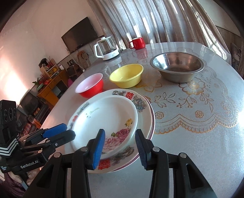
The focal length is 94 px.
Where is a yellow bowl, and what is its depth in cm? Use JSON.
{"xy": [127, 76], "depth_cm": 33.6}
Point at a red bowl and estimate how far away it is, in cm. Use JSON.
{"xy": [91, 88], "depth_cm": 27.9}
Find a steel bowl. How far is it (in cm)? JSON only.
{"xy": [177, 68], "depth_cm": 26.2}
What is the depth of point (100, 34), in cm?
152.8
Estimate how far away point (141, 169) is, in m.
0.128
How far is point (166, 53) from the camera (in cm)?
26.3
